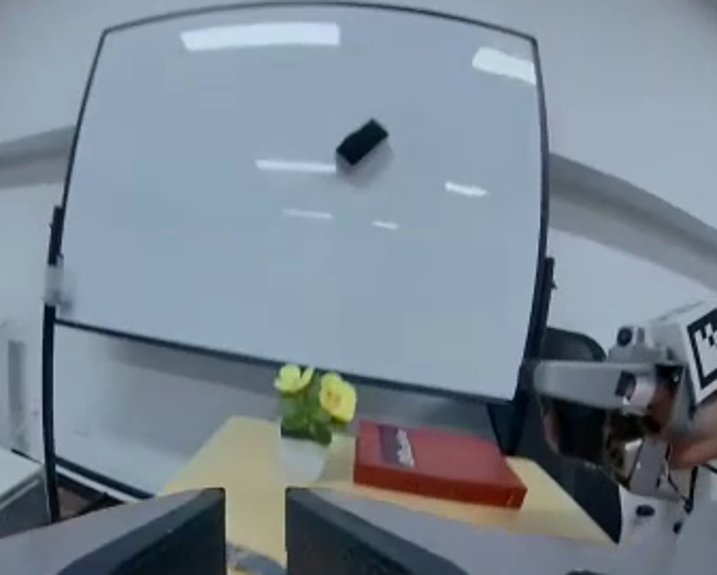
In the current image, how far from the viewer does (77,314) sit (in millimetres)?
635

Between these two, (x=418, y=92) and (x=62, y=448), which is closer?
(x=418, y=92)

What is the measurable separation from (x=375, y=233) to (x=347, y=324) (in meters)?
0.201

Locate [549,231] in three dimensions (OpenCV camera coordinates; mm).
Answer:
(635, -192, 1059)

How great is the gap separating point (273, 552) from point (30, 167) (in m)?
1.737

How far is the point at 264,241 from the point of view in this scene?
67.9 centimetres

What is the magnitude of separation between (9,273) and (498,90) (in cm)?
191.3

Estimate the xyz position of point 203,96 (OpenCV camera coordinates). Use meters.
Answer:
(-0.350, -0.485, 0.683)

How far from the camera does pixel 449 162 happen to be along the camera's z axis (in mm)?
718

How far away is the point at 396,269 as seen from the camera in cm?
69.8

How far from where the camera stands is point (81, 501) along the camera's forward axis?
0.875m

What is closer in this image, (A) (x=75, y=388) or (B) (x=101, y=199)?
(B) (x=101, y=199)

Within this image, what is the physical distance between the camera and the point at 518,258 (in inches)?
28.43

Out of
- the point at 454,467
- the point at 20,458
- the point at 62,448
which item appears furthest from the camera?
the point at 62,448

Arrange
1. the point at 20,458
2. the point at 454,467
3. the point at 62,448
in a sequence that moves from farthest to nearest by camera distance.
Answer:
1. the point at 62,448
2. the point at 20,458
3. the point at 454,467

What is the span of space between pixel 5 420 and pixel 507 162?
192.9 cm

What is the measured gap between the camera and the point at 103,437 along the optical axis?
2.965 feet

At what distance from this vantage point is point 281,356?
67.1 centimetres

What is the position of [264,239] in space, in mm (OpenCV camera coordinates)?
(-198, -108, 679)

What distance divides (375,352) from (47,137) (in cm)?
143.3

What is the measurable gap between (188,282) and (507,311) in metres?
0.714

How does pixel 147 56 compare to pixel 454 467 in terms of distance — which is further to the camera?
pixel 147 56

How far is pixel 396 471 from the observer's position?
41.9 centimetres
